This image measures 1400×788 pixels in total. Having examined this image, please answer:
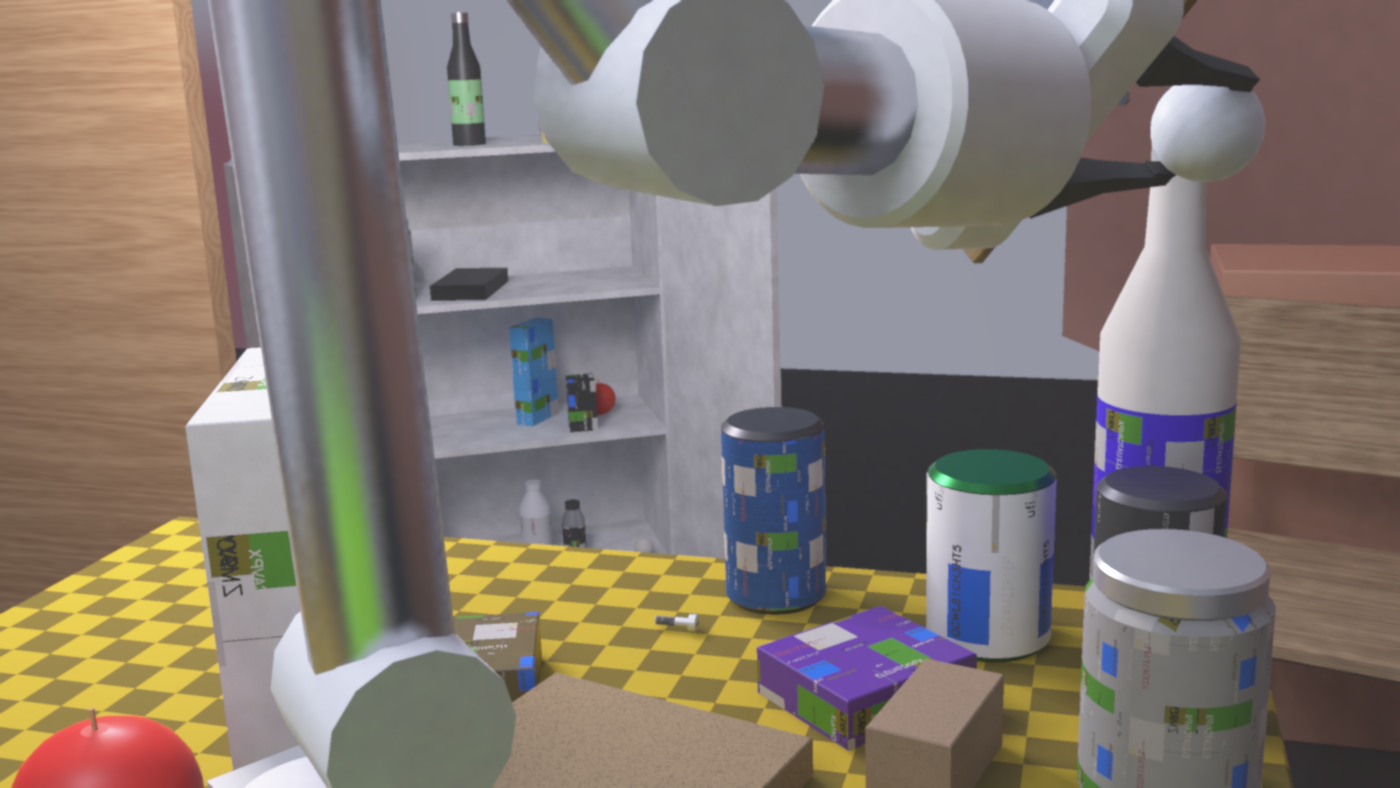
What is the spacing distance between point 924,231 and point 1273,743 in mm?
404

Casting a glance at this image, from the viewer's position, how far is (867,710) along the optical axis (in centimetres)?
71.2

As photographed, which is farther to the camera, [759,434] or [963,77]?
[759,434]

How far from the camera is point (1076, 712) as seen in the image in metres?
0.742

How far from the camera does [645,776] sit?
2.142 ft

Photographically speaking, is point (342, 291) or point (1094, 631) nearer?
point (342, 291)

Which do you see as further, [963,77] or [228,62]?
[963,77]

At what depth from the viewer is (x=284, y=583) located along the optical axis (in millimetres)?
650

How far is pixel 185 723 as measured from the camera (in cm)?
76.5

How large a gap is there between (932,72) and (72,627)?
2.448 feet

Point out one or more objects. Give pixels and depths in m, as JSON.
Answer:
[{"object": "box", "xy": [937, 729], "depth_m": 0.648}, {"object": "can", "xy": [991, 552], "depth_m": 0.780}]

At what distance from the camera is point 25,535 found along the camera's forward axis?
2.075 meters

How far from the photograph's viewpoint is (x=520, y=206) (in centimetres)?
269.2

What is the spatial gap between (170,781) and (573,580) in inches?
14.78

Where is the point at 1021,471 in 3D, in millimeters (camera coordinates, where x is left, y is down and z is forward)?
(-186, 45, 794)

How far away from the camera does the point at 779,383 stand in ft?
7.457

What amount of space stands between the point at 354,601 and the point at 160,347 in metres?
1.701

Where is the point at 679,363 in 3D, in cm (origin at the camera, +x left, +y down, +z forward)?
(3.8, -5.6, 253.6)
